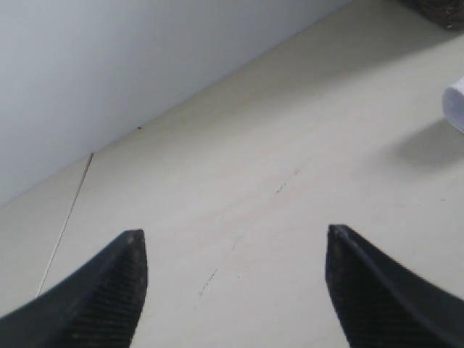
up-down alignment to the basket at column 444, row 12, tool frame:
0.083 m up
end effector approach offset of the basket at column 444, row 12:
0.349 m
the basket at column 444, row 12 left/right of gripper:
right
